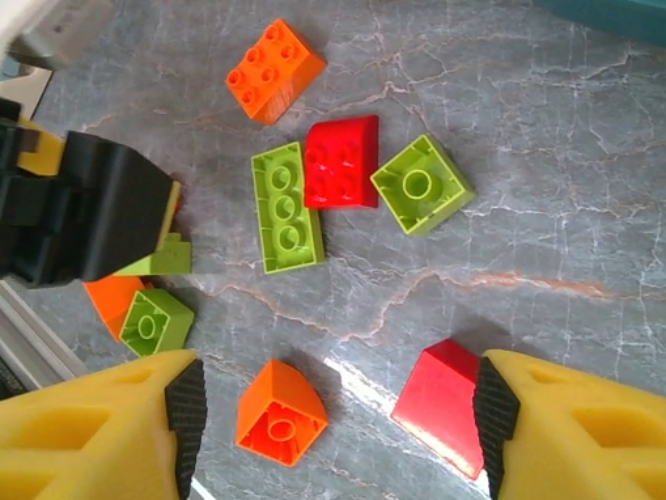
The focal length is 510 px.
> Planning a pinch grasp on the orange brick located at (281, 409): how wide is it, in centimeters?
About 4.1 cm, judging by the image.
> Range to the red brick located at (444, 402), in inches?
I'd estimate 7.6 in.
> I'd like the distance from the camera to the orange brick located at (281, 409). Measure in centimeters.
About 24.0 cm from the camera.
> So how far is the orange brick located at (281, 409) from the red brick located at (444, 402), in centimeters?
Around 8.5 cm.
